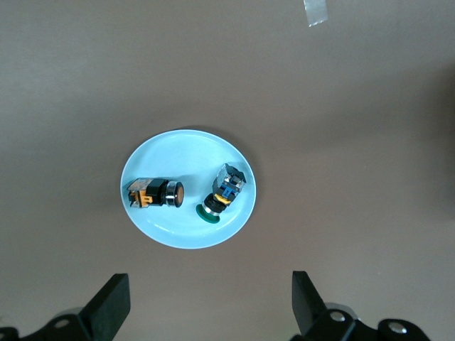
**Question:** Vertically, in the gripper's view, how far is the light blue plate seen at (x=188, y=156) from the jaws' center line?
(1) up by 6.6 centimetres
(2) down by 6.6 centimetres
**Answer:** 1

**Question:** need to line the fingers up with the light blue plate, which way, left or right?
(1) right
(2) left
**Answer:** 2

**Question:** Estimate the distance from the camera to the light blue plate.
(1) 54.7 centimetres
(2) 37.9 centimetres
**Answer:** 2

